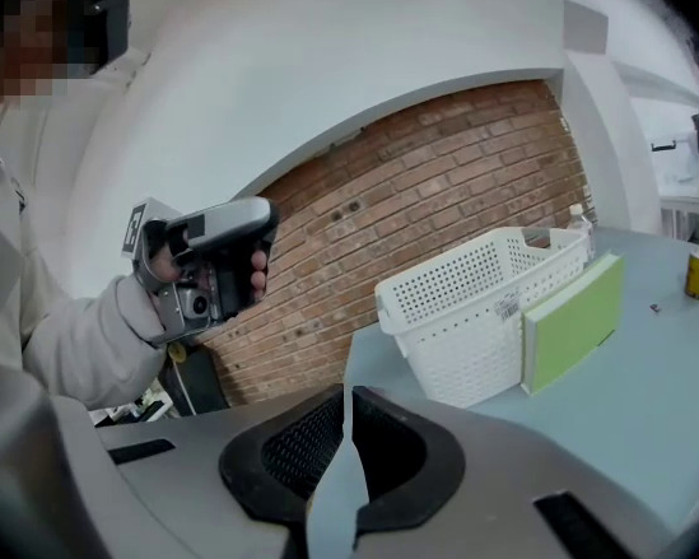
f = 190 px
Input: Does this frame include the white perforated basket? Yes or no?
Output: yes
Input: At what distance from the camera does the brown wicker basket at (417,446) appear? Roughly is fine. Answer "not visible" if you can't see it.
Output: not visible
Input: How far does the camera sit from the spot at (336,141)? Roughly is fine.
Output: 25 inches
Input: How far does the camera sit from the spot at (354,317)? Roughly is fine.
Output: 32 inches
Input: Give the pixel coordinates of a brick wall. Answer "not visible" if you can't see it.
Output: (420,205)
